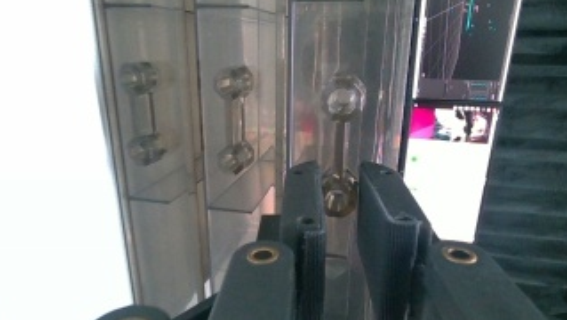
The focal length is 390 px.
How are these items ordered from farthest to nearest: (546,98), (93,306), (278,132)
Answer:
(546,98) → (93,306) → (278,132)

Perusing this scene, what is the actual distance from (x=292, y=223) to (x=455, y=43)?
160.0cm

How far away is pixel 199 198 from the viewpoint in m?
0.138

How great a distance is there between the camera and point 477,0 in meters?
1.397

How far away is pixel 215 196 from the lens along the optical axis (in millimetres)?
127

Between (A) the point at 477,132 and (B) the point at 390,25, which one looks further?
(A) the point at 477,132

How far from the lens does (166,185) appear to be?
0.140m

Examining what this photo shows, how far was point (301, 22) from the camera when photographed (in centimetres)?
9.7

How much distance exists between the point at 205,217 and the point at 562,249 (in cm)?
251.4

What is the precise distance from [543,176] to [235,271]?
232.2 cm

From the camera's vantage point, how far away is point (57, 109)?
126mm

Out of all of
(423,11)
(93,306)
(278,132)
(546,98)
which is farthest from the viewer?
(546,98)

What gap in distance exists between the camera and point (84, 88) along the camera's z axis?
0.447ft

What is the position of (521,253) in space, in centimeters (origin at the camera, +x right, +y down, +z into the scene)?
(135.6, 53.1, 209.4)

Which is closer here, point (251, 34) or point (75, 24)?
point (251, 34)

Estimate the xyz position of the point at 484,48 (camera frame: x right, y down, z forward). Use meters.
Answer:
(0.771, -0.426, 1.440)

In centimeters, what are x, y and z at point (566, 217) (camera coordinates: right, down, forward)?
(152.5, 31.1, 197.2)

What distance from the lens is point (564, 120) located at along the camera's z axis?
1829 millimetres

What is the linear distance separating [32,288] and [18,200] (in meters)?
0.029

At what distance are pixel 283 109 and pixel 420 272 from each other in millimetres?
58

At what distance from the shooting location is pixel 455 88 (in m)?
1.508

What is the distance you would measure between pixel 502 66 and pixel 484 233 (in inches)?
42.11

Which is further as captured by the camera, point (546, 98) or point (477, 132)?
point (546, 98)
